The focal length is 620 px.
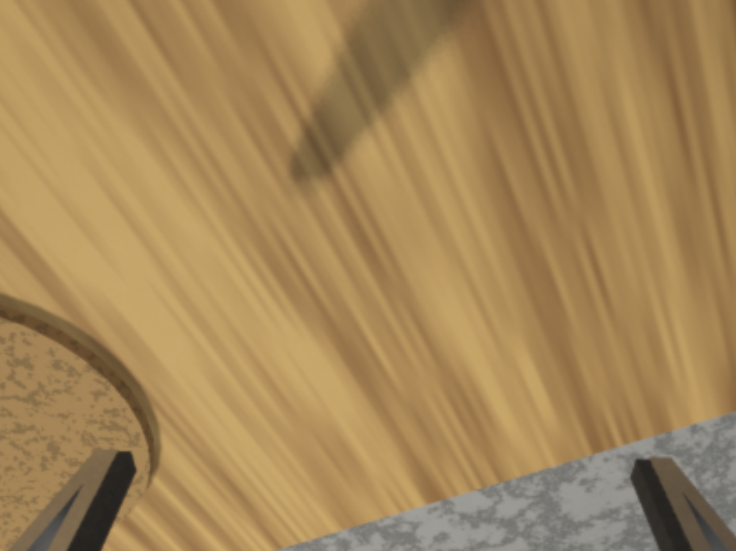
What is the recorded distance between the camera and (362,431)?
170mm

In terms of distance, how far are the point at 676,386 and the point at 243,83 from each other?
13.0 centimetres

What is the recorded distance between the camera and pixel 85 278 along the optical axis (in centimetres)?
14.6

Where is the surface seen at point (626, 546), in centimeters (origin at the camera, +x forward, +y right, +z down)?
(163.6, 69.5, 72.9)

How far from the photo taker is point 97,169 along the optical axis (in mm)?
132

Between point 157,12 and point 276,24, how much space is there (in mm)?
22

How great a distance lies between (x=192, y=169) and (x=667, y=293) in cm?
11.3

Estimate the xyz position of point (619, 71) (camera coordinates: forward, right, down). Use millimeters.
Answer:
(119, 49, -40)

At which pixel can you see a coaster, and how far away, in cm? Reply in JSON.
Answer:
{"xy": [28, 420], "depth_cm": 16.5}

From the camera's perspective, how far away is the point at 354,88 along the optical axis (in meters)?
0.12

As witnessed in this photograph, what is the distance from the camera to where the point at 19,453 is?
0.17m

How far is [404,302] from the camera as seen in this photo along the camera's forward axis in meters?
0.15

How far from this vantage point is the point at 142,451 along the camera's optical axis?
170 millimetres

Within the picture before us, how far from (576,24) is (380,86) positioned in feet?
0.13

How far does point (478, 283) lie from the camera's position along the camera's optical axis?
0.14m
